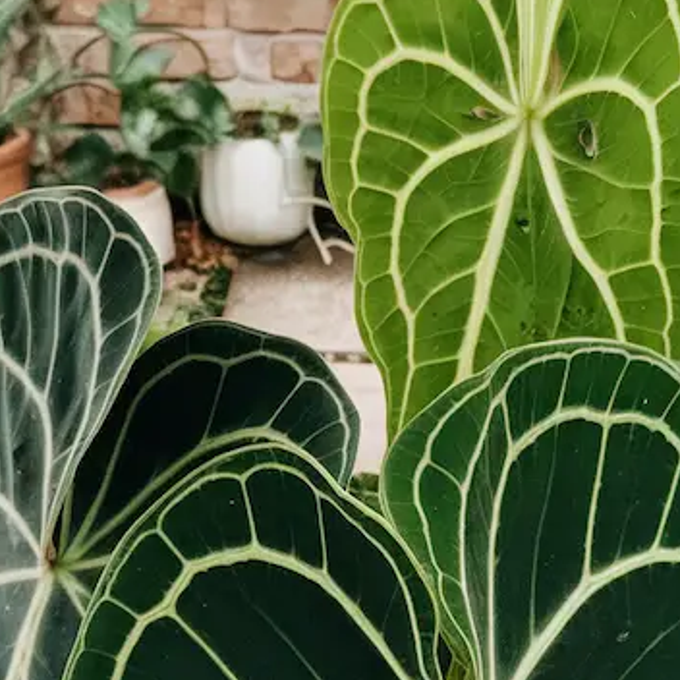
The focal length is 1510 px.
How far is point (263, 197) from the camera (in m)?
2.600
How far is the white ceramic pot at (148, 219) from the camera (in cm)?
255.5
